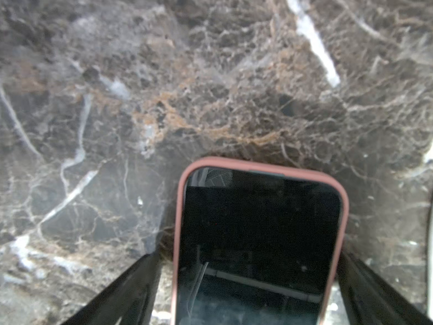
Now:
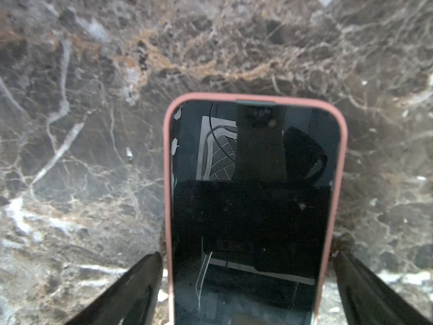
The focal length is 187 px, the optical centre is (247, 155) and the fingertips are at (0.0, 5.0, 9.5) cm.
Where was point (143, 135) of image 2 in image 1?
[155, 186]
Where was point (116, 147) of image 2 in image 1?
[127, 195]
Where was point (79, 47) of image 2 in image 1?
[100, 102]
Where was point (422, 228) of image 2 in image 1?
[412, 287]
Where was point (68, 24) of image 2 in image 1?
[92, 81]
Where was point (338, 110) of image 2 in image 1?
[341, 183]
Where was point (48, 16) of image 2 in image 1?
[73, 71]
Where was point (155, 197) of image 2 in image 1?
[162, 244]
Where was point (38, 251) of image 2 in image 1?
[39, 287]
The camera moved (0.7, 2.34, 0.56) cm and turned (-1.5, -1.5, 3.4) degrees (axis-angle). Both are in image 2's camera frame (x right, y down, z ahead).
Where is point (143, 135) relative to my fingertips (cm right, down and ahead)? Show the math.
In image 1: (155, 186)
Lens distortion: small, but non-square pixels can throw off triangulation
Depth by eye ≈ 8.8 cm
Right of the camera = (x - centre x) * depth / focal length = (143 - 247) * 8.8 / 187 = -4.9 cm
Down from the camera = (y - centre y) * depth / focal length = (135 - 155) * 8.8 / 187 = -0.9 cm
Offset = (right, down, depth) - fingertips = (-4.9, -0.9, 8.8) - (0.0, 5.0, 9.5) = (-4.9, -5.9, -0.7) cm
Between the fingers? no
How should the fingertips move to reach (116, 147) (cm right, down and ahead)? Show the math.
In image 1: (127, 195)
Lens distortion: small
Without the rotation = (127, 195) rotated by (1.5, 1.5, -3.4) degrees = (137, 196)
Disparity in y = 196 - 147 = 49 px
Pixels from centre = 196 - 155 = 41 px
Depth = (focal length * move down - pixels from centre * move ahead) / disparity = (187 * 2.34 - 41 * 0.56) / 49 = (437.58 - 22.96) / 49 = 414.62 / 49 = 8.5 cm
Right of the camera = (x - centre x) * depth / focal length = (116 - 247) * 8.5 / 187 = -6.0 cm
Down from the camera = (y - centre y) * depth / focal length = (147 - 155) * 8.5 / 187 = -0.4 cm
Offset = (right, down, depth) - fingertips = (-6.0, -0.4, 8.5) - (0.0, 5.0, 9.5) = (-6.0, -5.4, -1.0) cm
Between the fingers? no
